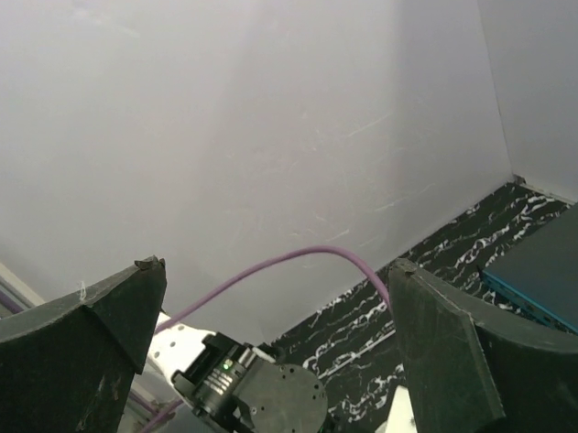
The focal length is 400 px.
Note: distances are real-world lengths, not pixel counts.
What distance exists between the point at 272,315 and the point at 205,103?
18.63 inches

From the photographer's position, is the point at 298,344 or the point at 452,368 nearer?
the point at 452,368

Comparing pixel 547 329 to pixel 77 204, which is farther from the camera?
pixel 77 204

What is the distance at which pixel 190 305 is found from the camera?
0.803m

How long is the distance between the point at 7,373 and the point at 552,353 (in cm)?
8.7

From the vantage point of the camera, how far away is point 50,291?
0.703m

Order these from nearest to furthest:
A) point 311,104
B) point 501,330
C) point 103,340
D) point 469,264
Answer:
point 501,330 < point 103,340 < point 311,104 < point 469,264

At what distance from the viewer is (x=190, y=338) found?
403mm

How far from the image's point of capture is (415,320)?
115 millimetres

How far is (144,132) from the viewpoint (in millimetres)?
656

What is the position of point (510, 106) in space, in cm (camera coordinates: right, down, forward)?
(48.9, -24.2, 86.3)

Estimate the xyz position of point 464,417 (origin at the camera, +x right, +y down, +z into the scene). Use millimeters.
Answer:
(38, 43, 83)

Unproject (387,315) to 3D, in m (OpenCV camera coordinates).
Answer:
(0.203, 0.205, 0.817)

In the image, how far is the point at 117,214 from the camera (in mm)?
690

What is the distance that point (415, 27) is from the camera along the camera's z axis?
29.56 inches

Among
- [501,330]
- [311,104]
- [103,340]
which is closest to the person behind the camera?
[501,330]

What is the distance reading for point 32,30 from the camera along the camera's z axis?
1.836ft

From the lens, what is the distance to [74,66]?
59.1 cm

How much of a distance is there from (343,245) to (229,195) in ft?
0.938

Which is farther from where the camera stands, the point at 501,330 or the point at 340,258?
the point at 340,258

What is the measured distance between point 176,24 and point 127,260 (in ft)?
1.349

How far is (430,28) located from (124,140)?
605 mm

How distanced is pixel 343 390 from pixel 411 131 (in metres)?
0.535
